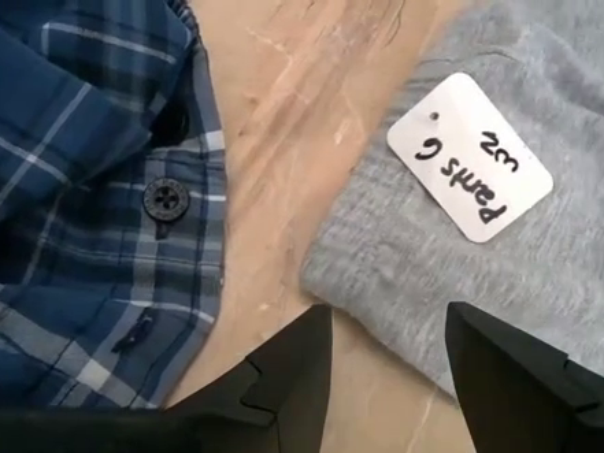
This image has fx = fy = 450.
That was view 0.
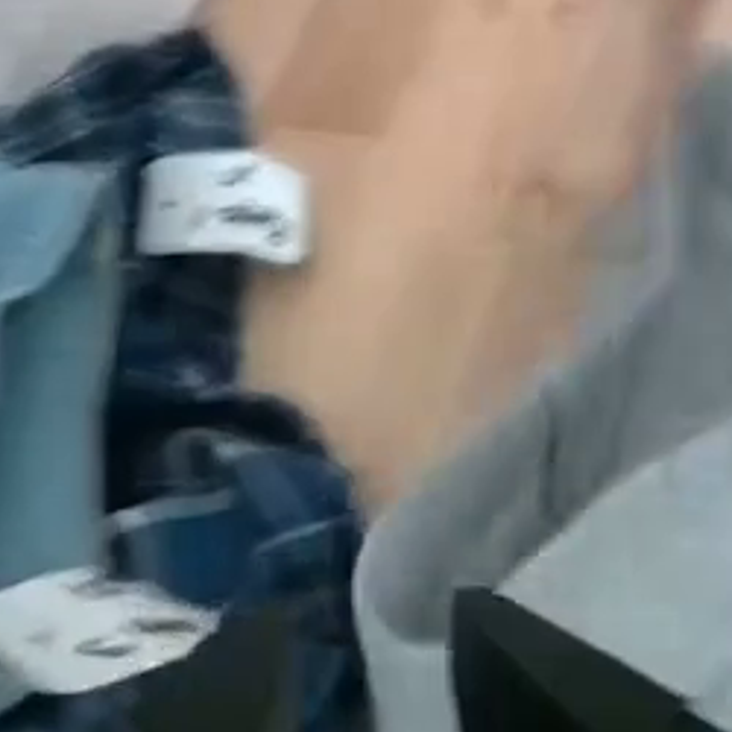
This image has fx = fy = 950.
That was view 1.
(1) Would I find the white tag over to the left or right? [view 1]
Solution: left
